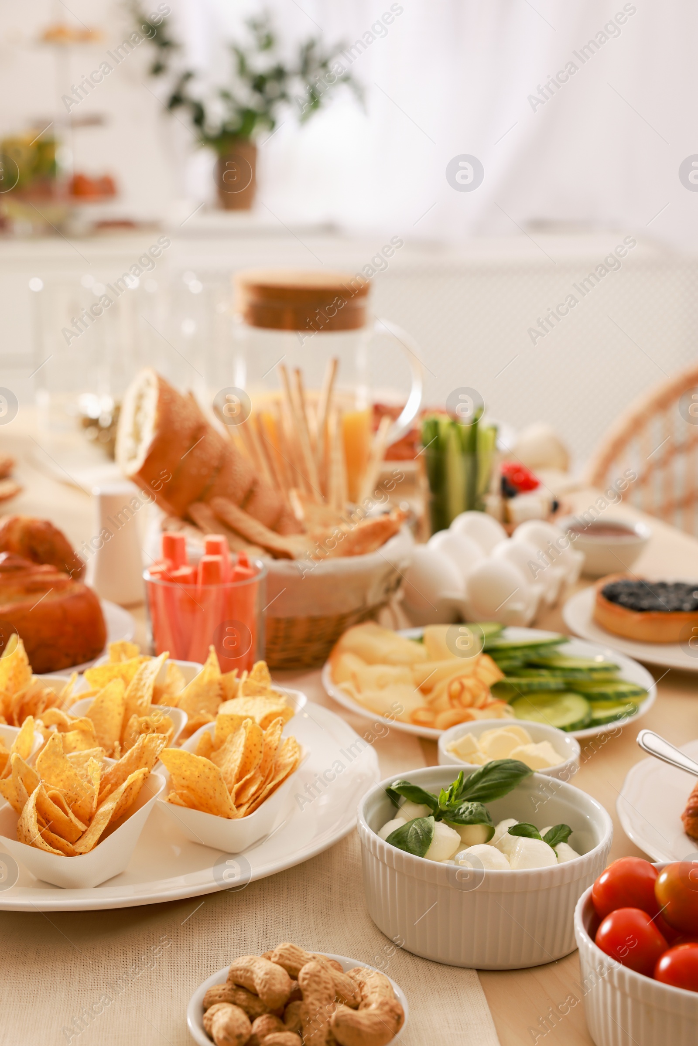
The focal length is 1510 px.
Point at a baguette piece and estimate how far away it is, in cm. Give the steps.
Location: (185, 453)
Opposite edges: (122, 405), (275, 522)
Size in pixels = sqrt((275 - 122)^2 + (522 - 405)^2) = 193 px
Actual size: about 14.7 cm
Distance from the camera = focal length * actual size / size in pixels = 1510 * 14.7 / 193 = 115.0 cm
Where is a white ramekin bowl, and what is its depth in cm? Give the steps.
Location: (484, 895)
Opposite edges: (366, 895), (605, 866)
Size in pixels = sqrt((605 - 366)^2 + (895 - 866)^2) = 241 px
Actual size: about 13.2 cm
Distance from the camera = focal length * actual size / size in pixels = 1510 * 13.2 / 241 = 82.7 cm
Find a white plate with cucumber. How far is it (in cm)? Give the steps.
Location: (549, 683)
Opposite edges: (323, 680), (655, 686)
Size in pixels = sqrt((655 - 323)^2 + (686 - 680)^2) = 332 px
Actual size: about 23.9 cm
Distance from the camera = focal length * actual size / size in pixels = 1510 * 23.9 / 332 = 108.7 cm
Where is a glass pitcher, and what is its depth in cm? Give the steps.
Location: (323, 362)
Opposite edges: (245, 272), (394, 441)
Size in pixels = sqrt((394 - 245)^2 + (441 - 272)^2) = 225 px
Actual size: about 21.1 cm
Distance from the camera = focal length * actual size / size in pixels = 1510 * 21.1 / 225 = 141.6 cm
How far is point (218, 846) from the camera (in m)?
0.88
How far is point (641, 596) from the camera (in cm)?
119.3
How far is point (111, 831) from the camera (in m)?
0.84
